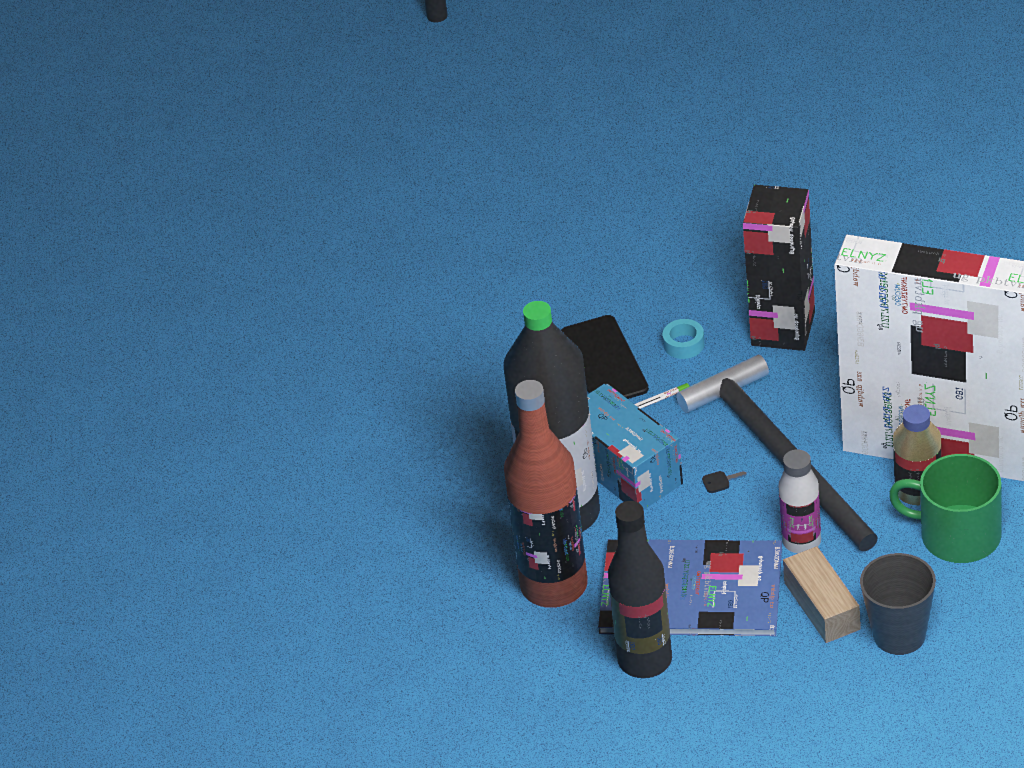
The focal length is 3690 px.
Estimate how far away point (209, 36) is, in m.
4.88
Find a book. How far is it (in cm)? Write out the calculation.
Pixel: (713, 586)
Edge pixels: (666, 588), (778, 588)
Size in pixels = 778 - 666 = 112 px
Real size ≈ 12.4 cm
Distance = focal length · real size / size in pixels = 3690 · 12.4 / 112 = 408.5 cm
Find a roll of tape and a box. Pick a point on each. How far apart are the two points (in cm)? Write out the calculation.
Roll of tape: pixel (683, 347), depth ≈ 433.9 cm
Box: pixel (779, 267), depth ≈ 425.6 cm
Offset across the image ≈ 14.1 cm
Depth offset = 433.9 - 425.6 = 8.3 cm
Distance = √(offset across the image² + depth offset²) = √(14.1² + 8.3²) = 16.4 cm
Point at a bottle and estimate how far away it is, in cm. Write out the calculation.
Pixel: (638, 598)
Edge pixels: (610, 592), (665, 586)
Size in pixels = √((665 - 610)² + (592 - 586)²) = 55 px
Real size ≈ 5.8 cm
Distance = focal length · real size / size in pixels = 3690 · 5.8 / 55 = 389.1 cm
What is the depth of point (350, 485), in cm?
425.4
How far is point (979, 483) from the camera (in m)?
4.10
